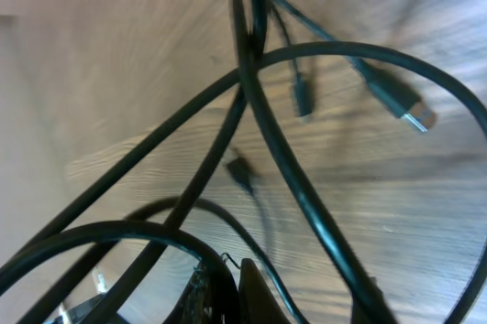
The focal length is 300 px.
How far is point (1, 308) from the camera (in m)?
0.697
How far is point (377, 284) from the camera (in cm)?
20.3
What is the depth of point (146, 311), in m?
0.606
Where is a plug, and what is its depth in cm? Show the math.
Position in the image: (396, 95)
Edge pixels: (366, 65), (429, 128)
Apparent size = √((429 − 366)² + (128 − 65)²) = 89 px
True size ≈ 4.8 cm
Distance from the camera = focal length × true size / apparent size = 300 × 4.8 / 89 = 16.2 cm
